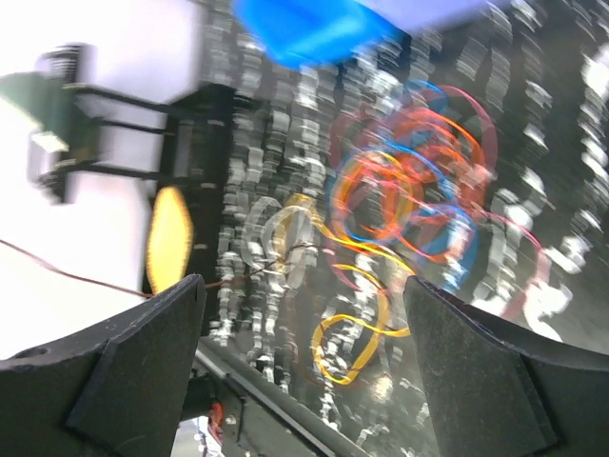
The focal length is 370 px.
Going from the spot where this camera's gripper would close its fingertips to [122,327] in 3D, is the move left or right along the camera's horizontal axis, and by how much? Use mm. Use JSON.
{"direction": "left", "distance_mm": 43}

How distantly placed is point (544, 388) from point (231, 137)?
0.569 m

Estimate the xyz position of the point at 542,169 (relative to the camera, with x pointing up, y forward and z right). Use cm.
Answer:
(4.6, 27.1, 17.2)

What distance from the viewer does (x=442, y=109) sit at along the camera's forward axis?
13.19 inches

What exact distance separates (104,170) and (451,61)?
0.435 m

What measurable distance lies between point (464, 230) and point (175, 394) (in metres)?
0.269

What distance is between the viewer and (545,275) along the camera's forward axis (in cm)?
26.6

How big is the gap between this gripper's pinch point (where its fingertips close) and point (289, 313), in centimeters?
35.1

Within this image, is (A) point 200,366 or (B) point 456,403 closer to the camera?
(B) point 456,403

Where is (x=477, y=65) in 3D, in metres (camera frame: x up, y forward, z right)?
(0.141, 0.312, 0.143)

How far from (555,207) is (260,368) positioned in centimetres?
42.4

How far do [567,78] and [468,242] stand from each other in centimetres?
13.7

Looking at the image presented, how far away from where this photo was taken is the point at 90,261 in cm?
76.5

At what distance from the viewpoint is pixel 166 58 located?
31.39 inches

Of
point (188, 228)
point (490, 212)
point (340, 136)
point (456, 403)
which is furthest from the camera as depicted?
point (188, 228)

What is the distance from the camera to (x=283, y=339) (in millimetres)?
497

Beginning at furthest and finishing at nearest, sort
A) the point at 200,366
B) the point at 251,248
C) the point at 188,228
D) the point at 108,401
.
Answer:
the point at 200,366
the point at 188,228
the point at 251,248
the point at 108,401

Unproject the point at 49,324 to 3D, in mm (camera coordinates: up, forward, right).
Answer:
(-183, 735, -515)

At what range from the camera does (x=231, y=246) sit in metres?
0.614

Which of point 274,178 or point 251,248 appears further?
point 251,248

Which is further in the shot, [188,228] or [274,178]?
[188,228]

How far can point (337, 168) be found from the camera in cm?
43.4

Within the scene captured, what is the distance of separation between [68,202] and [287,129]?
300 millimetres

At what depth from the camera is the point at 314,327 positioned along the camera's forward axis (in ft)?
1.480

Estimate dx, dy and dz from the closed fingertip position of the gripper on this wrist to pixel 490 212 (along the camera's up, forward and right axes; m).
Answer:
(0.035, 0.149, 0.148)

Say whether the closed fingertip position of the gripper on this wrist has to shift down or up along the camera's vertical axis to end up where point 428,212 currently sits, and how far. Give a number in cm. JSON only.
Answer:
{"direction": "up", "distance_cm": 3.7}

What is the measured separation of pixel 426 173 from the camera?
1.129 ft
